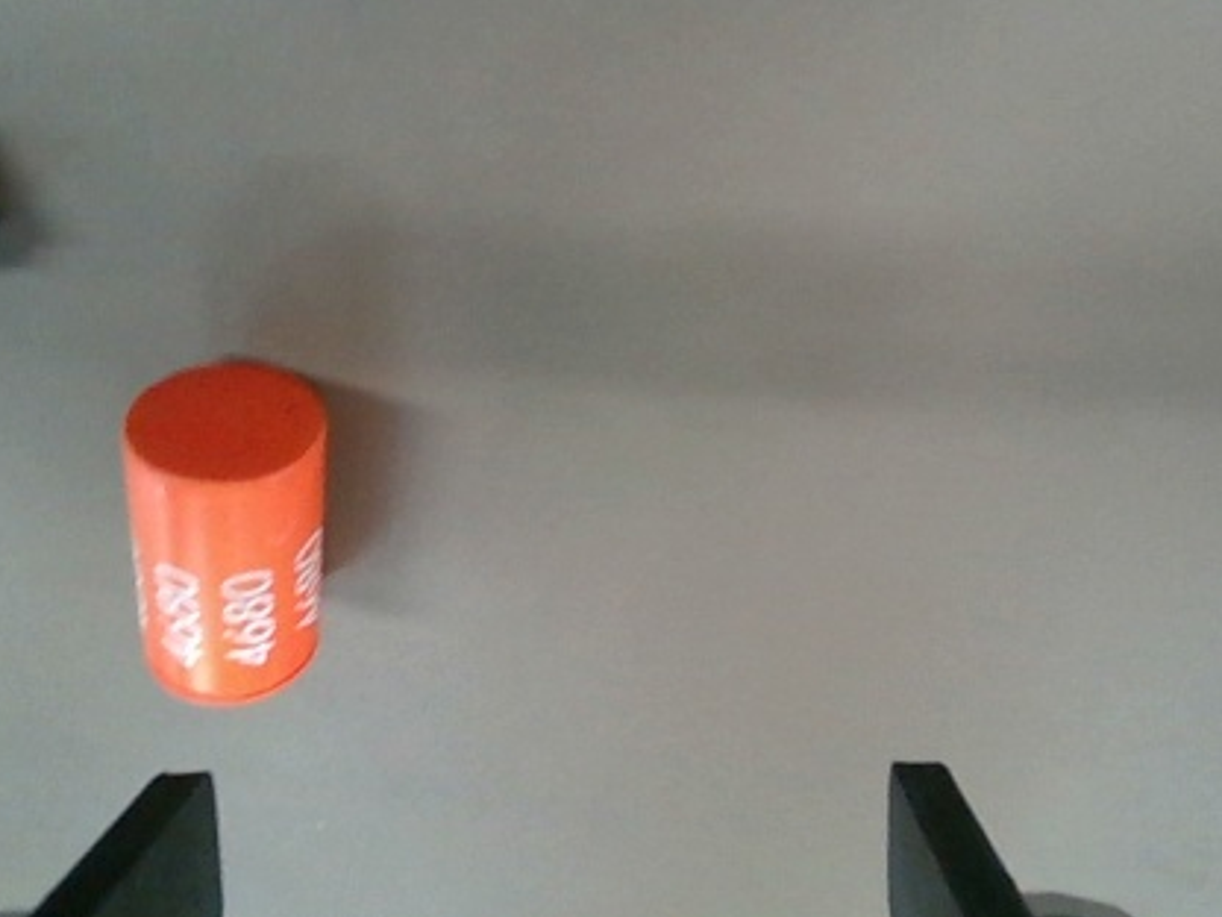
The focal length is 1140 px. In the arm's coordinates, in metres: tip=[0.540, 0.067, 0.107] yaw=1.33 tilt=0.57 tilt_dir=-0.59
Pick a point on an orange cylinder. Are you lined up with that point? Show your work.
Orange cylinder: pixel (227, 439)
Spot straight below the gripper: (691, 350)
Error right in the image: about -0.103 m
Error up in the image: about -0.019 m
Image right, in the arm's axes = (cos(yaw), sin(yaw)) = (cos(1.33), sin(1.33)) = (0.238, 0.971)
Image up, in the arm's axes = (-sin(yaw), cos(yaw)) = (-0.971, 0.238)
Move = error right * image right + error up * image up = -0.103 * (0.238, 0.971) + (-0.019) * (-0.971, 0.238) = (-0.006, -0.105) m
Target = tip + move = (0.540, 0.067) + (-0.006, -0.105) = (0.534, -0.038) m
Distance to move = sqrt((-0.006)^2 + (-0.105)^2) = 0.105 m
Lined up (within 0.02 m)? 0.105 >= 0.02, so no
